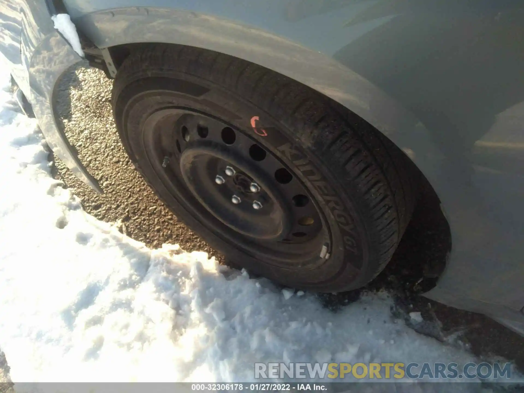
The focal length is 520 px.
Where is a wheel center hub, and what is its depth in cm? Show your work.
Position in the image: (235, 190)
Edge pixels: (184, 150), (286, 232)
Size in pixels = sqrt((286 - 184)**2 + (232 - 150)**2) = 131 px
Actual size ~ 27.1 cm
Distance = focal length * actual size / size in pixels = 520 * 27.1 / 131 = 107.6 cm
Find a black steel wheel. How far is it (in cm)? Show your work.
Position in the image: (263, 167)
Edge pixels: (118, 75), (393, 249)
Size in pixels = sqrt((393 - 118)**2 + (249 - 75)**2) = 325 px
Actual size ~ 58.1 cm
Distance = focal length * actual size / size in pixels = 520 * 58.1 / 325 = 93.0 cm
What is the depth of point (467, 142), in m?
0.722
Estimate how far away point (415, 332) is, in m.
1.150
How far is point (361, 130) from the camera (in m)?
0.836
